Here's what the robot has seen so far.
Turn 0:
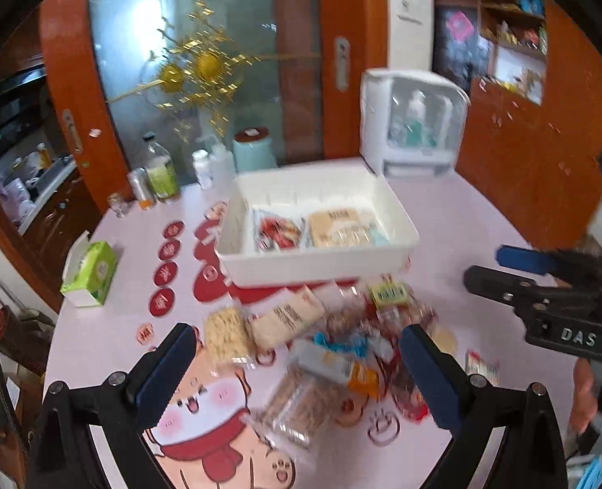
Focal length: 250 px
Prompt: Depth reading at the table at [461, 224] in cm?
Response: 52.2 cm

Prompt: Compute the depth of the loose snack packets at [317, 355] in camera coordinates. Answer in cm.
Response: 28.9 cm

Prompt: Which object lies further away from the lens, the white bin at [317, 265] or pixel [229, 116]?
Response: Pixel [229, 116]

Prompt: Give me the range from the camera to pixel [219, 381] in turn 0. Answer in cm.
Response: 30.1 cm

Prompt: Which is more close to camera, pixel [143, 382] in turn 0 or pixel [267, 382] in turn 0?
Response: Pixel [143, 382] in turn 0

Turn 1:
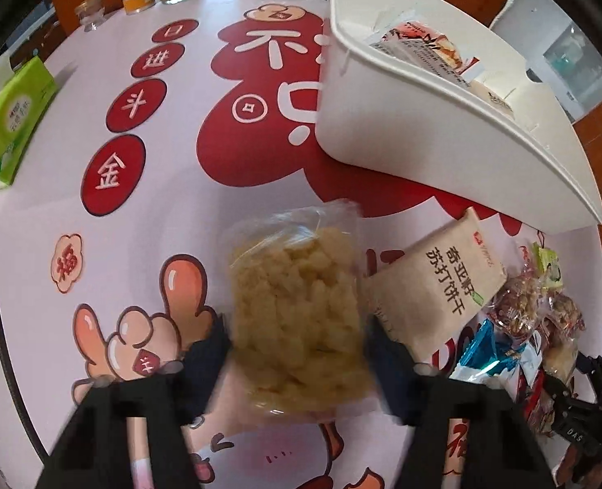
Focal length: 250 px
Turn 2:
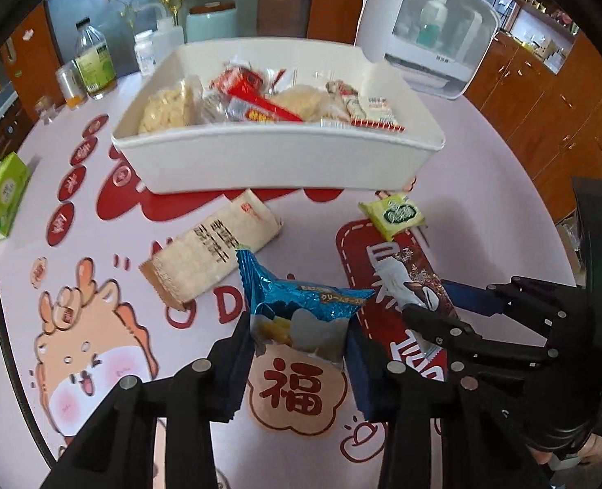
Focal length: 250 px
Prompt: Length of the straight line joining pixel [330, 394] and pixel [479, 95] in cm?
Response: 231.3 cm

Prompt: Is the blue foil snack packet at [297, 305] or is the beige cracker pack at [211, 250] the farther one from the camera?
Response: The beige cracker pack

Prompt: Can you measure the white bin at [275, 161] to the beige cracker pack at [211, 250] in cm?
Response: 9.6 cm

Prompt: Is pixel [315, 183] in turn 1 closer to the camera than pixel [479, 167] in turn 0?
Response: Yes

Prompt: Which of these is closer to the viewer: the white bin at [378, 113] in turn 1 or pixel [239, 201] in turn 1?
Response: The white bin at [378, 113] in turn 1

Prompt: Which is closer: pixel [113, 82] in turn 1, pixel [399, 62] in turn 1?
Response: Pixel [399, 62] in turn 1

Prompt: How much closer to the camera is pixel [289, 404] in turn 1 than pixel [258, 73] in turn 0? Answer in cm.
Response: 45.7 cm

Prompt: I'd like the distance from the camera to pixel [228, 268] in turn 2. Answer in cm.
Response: 19.9 cm

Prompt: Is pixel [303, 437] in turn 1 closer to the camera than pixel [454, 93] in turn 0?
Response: Yes

